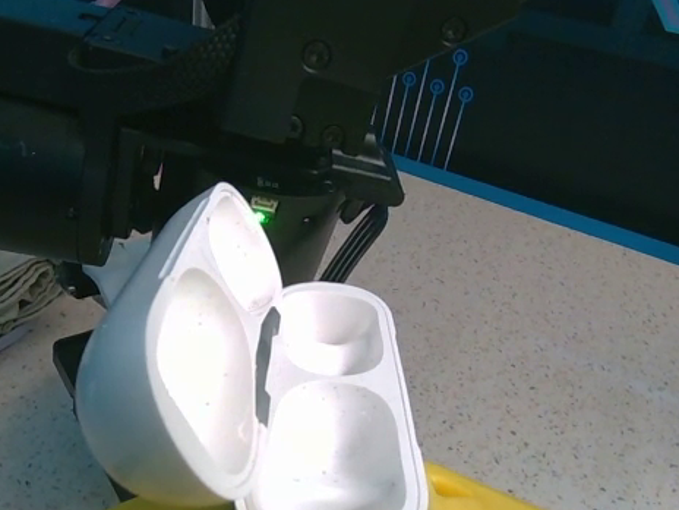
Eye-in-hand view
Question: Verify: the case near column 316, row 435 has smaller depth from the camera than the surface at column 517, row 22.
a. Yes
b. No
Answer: a. Yes

